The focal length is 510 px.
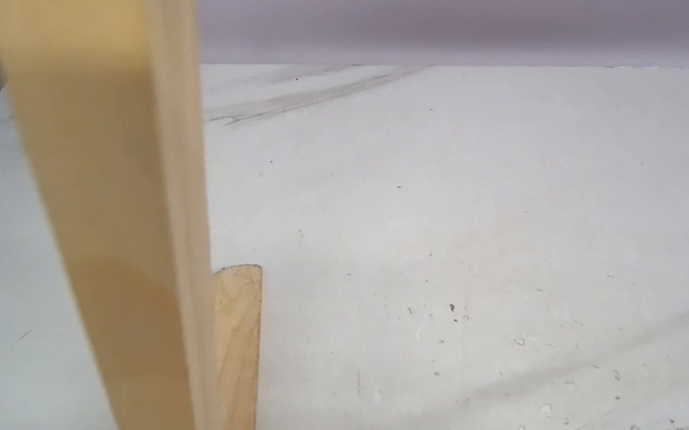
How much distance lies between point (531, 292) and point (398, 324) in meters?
0.065

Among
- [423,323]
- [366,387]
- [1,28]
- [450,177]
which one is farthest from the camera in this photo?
[450,177]

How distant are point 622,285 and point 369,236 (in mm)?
117

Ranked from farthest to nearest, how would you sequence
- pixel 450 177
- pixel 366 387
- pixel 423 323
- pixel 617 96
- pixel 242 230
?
1. pixel 617 96
2. pixel 450 177
3. pixel 242 230
4. pixel 423 323
5. pixel 366 387

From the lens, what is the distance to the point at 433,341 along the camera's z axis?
8.64 inches

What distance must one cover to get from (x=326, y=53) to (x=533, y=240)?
236mm

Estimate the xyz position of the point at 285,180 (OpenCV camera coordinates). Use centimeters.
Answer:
(-3.5, -1.8, 29.8)

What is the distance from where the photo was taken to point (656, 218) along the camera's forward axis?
0.282m

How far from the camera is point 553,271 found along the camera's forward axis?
0.826 feet

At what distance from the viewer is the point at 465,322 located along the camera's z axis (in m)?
0.227

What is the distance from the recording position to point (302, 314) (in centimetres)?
22.8

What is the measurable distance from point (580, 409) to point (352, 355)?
8.9cm

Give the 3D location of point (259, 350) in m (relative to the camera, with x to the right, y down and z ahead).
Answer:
(-0.037, 0.055, 0.212)

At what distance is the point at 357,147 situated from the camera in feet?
1.062

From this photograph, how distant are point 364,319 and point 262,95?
20.1cm

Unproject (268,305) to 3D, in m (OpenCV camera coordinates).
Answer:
(-0.035, 0.039, 0.231)

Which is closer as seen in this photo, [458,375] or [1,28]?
[1,28]

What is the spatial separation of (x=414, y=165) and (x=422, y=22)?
0.154m

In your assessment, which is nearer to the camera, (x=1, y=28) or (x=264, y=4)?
(x=1, y=28)

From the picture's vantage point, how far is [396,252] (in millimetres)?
258

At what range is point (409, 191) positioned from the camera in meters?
0.294

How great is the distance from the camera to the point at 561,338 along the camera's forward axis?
0.223m

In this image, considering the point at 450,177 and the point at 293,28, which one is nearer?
the point at 450,177
